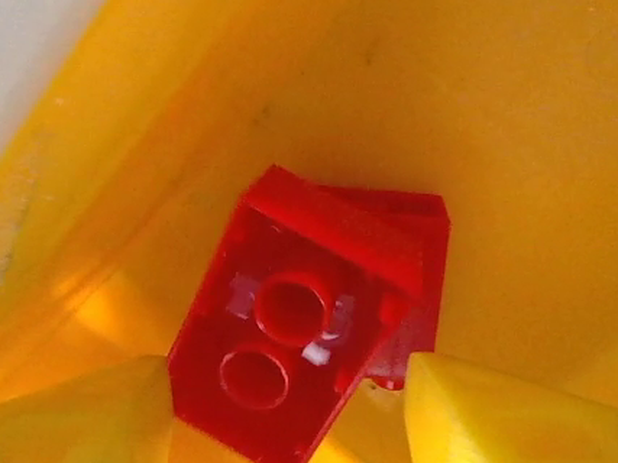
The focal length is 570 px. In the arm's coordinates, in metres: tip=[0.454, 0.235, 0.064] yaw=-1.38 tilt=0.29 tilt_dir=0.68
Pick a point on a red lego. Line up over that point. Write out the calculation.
Red lego: at (314, 282)
Where the gripper would land: (287, 376)
Error right in the picture ≈ 0.004 m
Error up in the picture ≈ 0.017 m
Picture right, in the arm's axes = (cos(yaw), sin(yaw)) = (cos(-1.38), sin(-1.38)) = (0.190, -0.982)
Picture up, in the arm's axes = (-sin(yaw), cos(yaw)) = (0.982, 0.190)
Move = error right × picture right + error up × picture up = 0.004 × (0.190, -0.982) + 0.017 × (0.982, 0.190) = (0.017, -0.001) m
Target = tip + move = (0.454, 0.235) + (0.017, -0.001) = (0.471, 0.234) m
Length of the move = √(0.017² + (-0.001)²) = 0.017 m
Lined up already (within 0.02 m)? 0.017 < 0.02, so yes
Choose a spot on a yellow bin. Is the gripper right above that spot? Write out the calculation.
Yellow bin: at (488, 15)
Where the gripper would land: (287, 376)
Error right in the picture ≈ 0.037 m
Error up in the picture ≈ 0.060 m
Picture right, in the arm's axes = (cos(yaw), sin(yaw)) = (cos(-1.38), sin(-1.38)) = (0.190, -0.982)
Picture up, in the arm's axes = (-sin(yaw), cos(yaw)) = (0.982, 0.190)
Move = error right × picture right + error up × picture up = 0.037 × (0.190, -0.982) + 0.060 × (0.982, 0.190) = (0.066, -0.025) m
Target = tip + move = (0.454, 0.235) + (0.066, -0.025) = (0.520, 0.210) m
Length of the move = √(0.066² + (-0.025)²) = 0.071 m
Lined up (within 0.02 m)? 0.071 ≥ 0.02, so no
